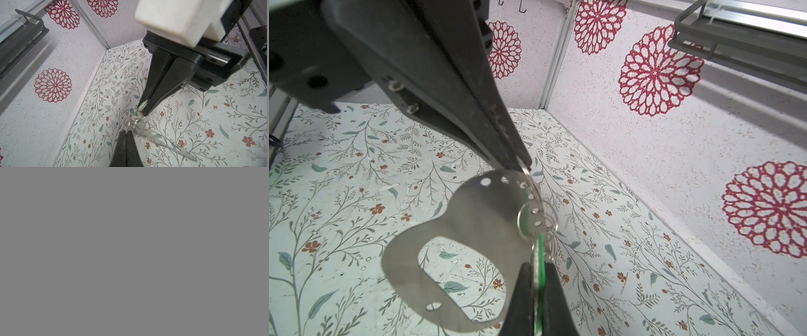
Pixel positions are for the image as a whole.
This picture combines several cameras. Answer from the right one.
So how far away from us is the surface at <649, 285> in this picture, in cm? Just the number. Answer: 36.0
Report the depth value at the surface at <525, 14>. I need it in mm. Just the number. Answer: 643
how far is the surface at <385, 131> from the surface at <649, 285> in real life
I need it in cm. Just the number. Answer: 62.8
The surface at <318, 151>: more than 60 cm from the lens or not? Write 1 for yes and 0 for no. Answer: 0
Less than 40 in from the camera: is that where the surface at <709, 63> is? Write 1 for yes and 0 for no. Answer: 1
